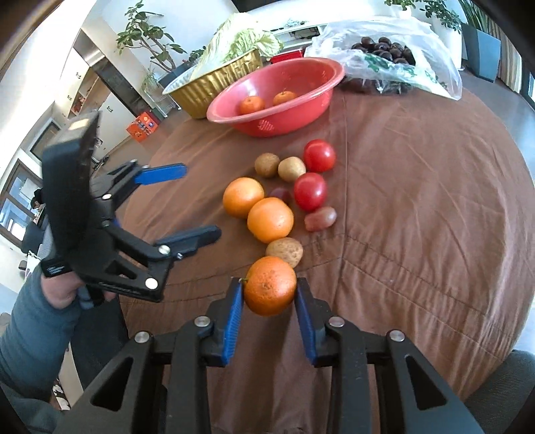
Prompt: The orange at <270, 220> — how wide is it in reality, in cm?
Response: 3.3

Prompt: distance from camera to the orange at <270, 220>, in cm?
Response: 15.0

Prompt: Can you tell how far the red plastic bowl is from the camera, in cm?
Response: 24.3

